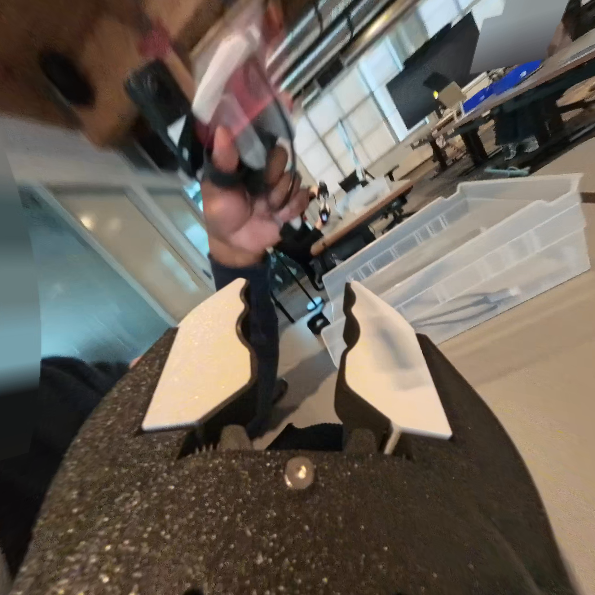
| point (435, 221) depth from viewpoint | 17 inches |
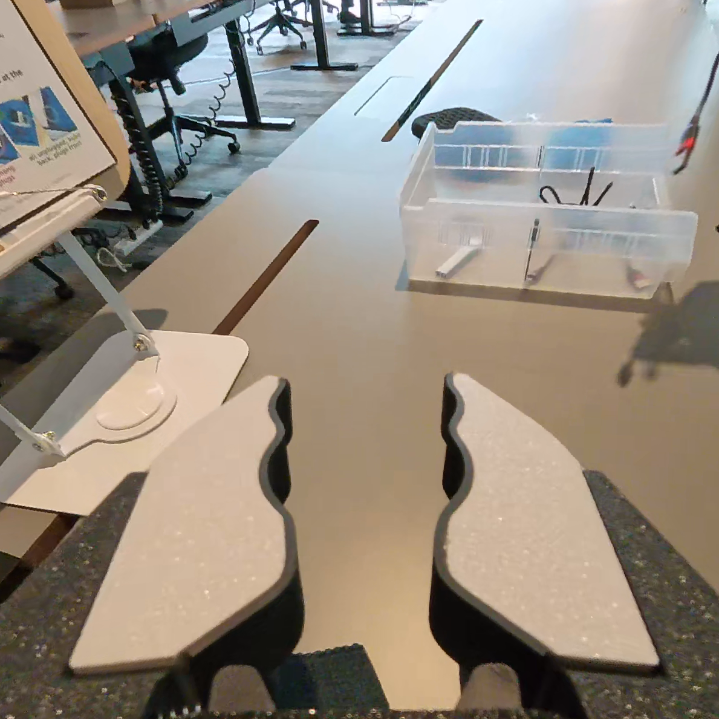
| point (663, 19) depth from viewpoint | 54 inches |
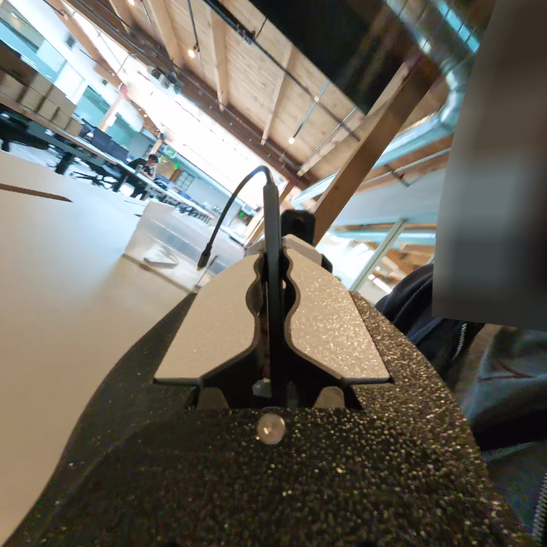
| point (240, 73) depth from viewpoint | 174 inches |
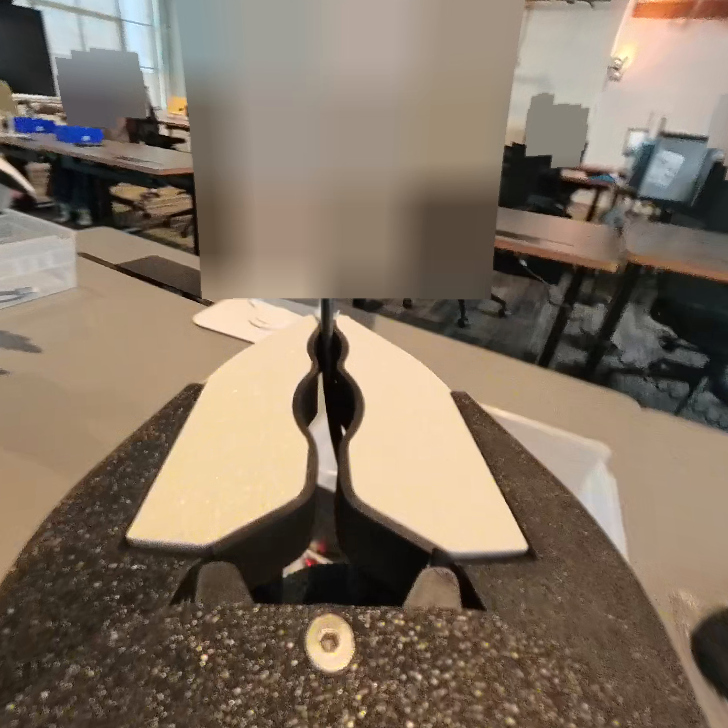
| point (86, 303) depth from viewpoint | 26 inches |
